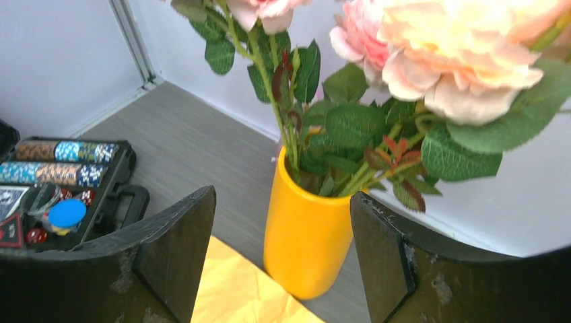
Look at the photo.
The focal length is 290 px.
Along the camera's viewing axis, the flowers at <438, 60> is 4 inches out.
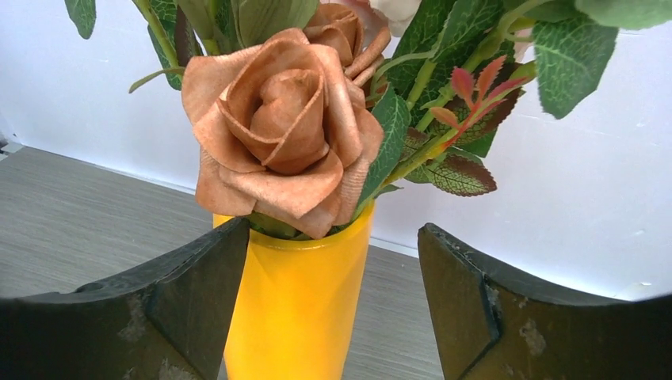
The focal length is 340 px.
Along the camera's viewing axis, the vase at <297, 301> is 7 inches out.
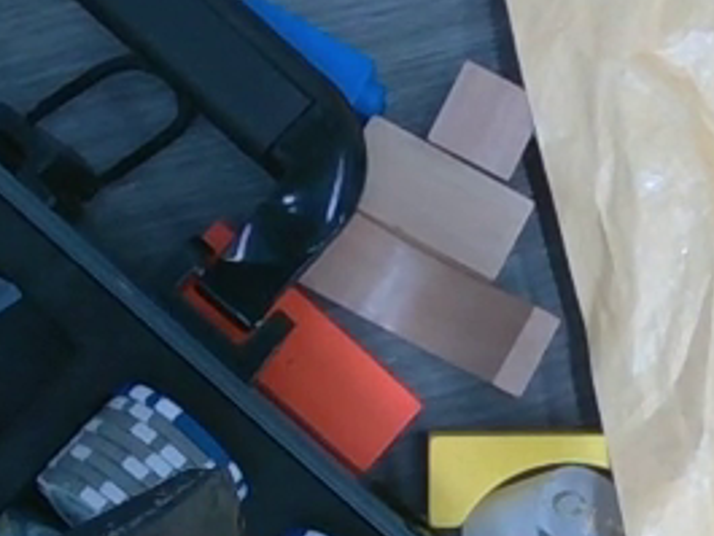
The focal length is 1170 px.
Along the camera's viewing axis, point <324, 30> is 14 inches out.
